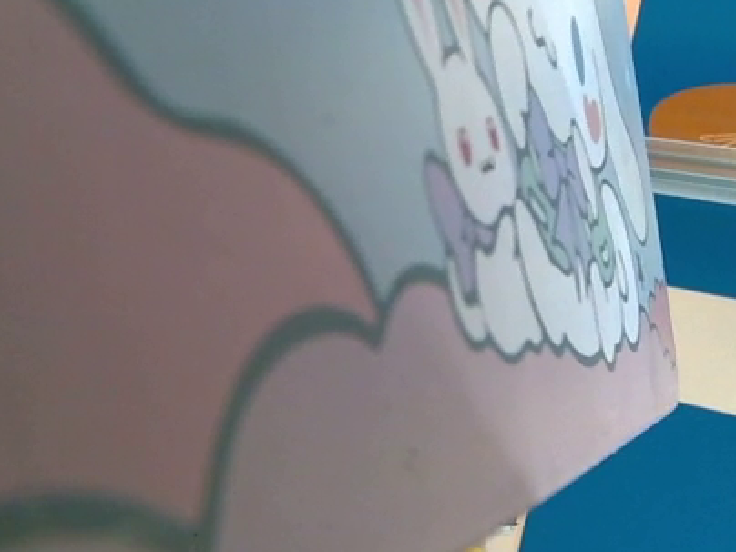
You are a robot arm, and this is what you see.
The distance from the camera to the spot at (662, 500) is 0.666 metres.
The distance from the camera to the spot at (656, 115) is 0.727 metres.
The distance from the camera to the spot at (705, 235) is 0.751 metres.
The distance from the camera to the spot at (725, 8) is 0.574 metres.
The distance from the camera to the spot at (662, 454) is 0.681 metres.
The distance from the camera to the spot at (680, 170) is 0.763 metres.
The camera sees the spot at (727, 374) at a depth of 0.699 metres.
